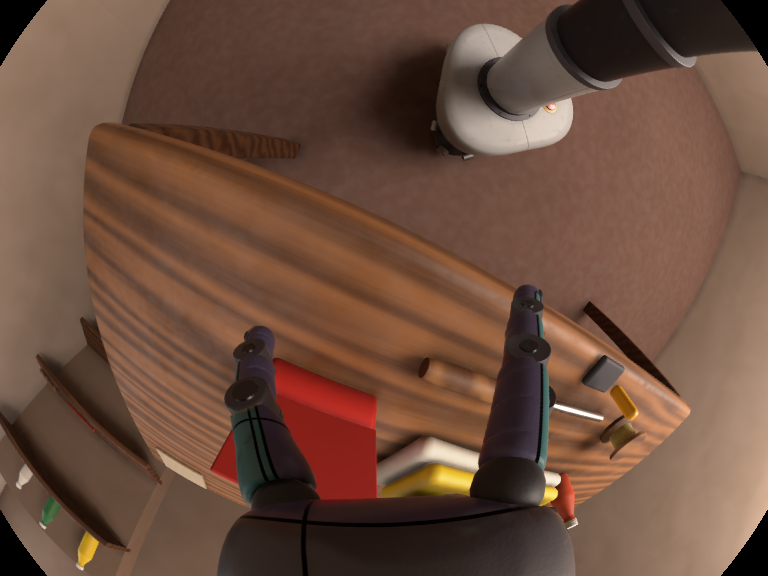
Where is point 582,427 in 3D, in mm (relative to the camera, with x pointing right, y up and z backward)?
(347, -244, -331)

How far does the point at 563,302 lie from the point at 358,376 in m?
1.15

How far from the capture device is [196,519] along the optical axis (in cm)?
79.0

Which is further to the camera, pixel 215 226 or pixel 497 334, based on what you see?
pixel 497 334

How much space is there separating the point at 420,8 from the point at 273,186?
3.301ft

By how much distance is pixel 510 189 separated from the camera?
33.74 inches

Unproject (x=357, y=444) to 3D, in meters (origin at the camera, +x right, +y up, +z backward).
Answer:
(-0.024, -0.143, -0.214)

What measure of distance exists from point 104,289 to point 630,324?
2070 millimetres

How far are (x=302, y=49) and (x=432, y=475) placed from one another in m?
1.21

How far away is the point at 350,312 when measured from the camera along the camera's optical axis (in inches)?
9.61

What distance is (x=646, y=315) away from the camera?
1052mm

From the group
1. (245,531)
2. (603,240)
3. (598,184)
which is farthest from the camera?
(603,240)

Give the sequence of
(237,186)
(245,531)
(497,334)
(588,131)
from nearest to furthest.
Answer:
(245,531)
(237,186)
(497,334)
(588,131)

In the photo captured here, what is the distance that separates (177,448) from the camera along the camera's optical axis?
0.46 m

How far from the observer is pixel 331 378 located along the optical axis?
0.28m

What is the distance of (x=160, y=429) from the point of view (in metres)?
0.43

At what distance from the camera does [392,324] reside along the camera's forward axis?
0.812ft

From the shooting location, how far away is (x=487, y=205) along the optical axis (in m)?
0.89

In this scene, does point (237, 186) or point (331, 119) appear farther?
point (331, 119)

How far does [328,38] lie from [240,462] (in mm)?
1111

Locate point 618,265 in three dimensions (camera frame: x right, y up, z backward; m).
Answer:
(1.140, 0.109, -0.943)

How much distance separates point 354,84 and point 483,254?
78.5 centimetres
